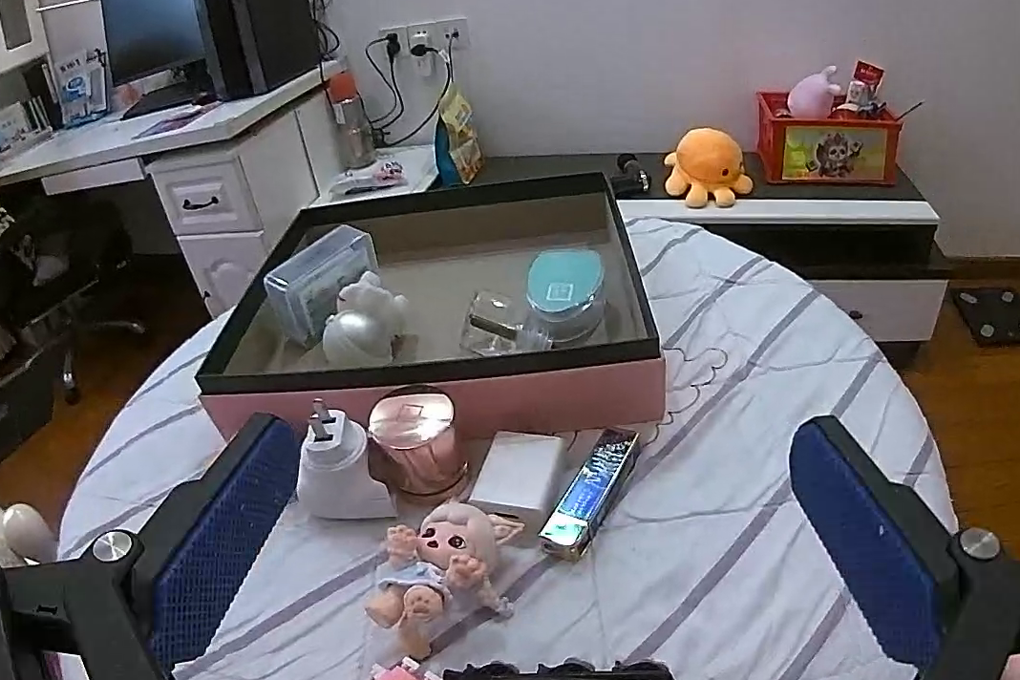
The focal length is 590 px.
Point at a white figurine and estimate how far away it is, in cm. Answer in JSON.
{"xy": [368, 322], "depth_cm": 37.4}
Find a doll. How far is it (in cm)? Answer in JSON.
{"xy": [442, 559], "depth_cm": 23.2}
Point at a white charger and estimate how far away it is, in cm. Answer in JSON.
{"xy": [516, 481], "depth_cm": 28.1}
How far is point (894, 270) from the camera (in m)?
1.136
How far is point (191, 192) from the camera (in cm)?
118.9
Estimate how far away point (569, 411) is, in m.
0.323
